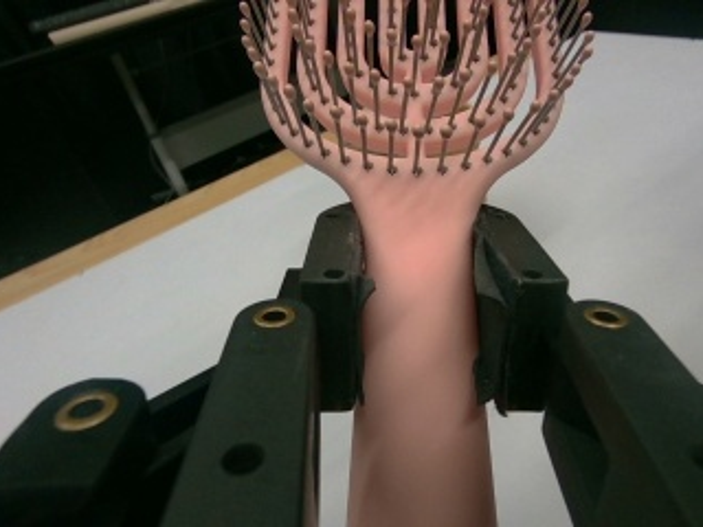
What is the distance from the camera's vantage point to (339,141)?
98 mm

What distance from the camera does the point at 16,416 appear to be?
268mm

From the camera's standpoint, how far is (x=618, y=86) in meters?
0.421

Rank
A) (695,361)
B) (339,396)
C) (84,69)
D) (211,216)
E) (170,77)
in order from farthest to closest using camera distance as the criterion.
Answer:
1. (170,77)
2. (84,69)
3. (211,216)
4. (695,361)
5. (339,396)

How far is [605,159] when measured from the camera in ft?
1.087

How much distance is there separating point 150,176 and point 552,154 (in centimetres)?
150.4

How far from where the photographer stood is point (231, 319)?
291 millimetres

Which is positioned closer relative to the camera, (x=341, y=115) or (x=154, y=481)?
(x=154, y=481)

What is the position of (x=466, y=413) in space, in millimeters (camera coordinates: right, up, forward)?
(21, -27, 85)

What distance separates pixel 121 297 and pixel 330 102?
0.291m

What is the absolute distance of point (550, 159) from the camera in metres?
0.349

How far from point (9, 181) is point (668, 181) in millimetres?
1754

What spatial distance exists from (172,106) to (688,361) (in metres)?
1.675

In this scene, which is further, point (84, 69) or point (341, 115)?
point (84, 69)

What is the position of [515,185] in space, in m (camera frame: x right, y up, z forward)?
(0.117, 0.055, 0.332)

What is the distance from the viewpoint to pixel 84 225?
5.242 feet

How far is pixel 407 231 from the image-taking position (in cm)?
9.6
